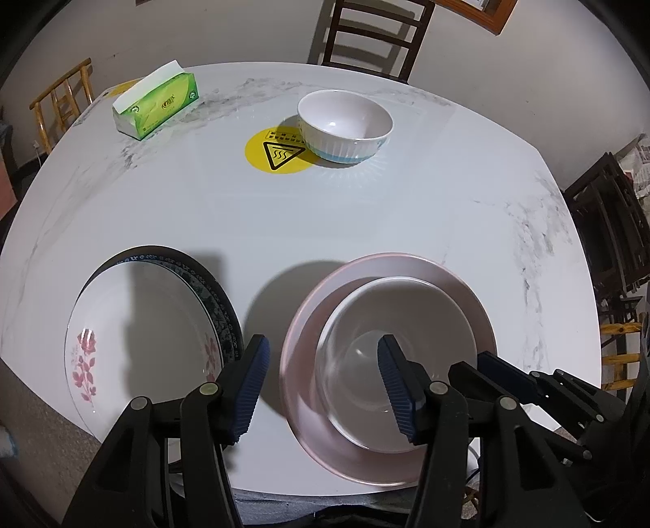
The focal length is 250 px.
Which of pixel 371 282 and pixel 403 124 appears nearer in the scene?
pixel 371 282

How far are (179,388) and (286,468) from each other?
0.379ft

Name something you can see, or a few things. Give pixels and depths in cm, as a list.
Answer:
- dark-rimmed plate [211,301]: 18.7 cm
- marble table [366,219]: 26.6 cm
- pink plate [313,325]: 13.8 cm
- floral plate [138,341]: 17.7 cm
- yellow warning sticker [278,152]: 28.5 cm
- small ribbed bowl [345,126]: 30.3 cm

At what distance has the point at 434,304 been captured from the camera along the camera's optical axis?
16.1 centimetres

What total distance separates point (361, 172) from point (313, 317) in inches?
8.69

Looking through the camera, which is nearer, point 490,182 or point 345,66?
point 490,182

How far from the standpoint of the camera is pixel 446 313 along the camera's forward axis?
0.523ft

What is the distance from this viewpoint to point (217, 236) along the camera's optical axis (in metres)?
0.234

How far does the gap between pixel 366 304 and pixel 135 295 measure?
199 mm

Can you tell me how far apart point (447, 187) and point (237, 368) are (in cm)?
34.6

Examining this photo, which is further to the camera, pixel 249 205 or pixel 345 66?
pixel 345 66

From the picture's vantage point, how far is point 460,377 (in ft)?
0.423

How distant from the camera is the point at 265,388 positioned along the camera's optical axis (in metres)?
0.193

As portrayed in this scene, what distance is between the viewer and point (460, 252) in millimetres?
271

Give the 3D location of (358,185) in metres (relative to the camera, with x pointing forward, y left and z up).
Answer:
(0.282, -0.041, 0.107)

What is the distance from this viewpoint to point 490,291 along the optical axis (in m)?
0.260

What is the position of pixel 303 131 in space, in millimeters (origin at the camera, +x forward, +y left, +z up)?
(247, 23, 163)

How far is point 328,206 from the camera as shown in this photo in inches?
10.43
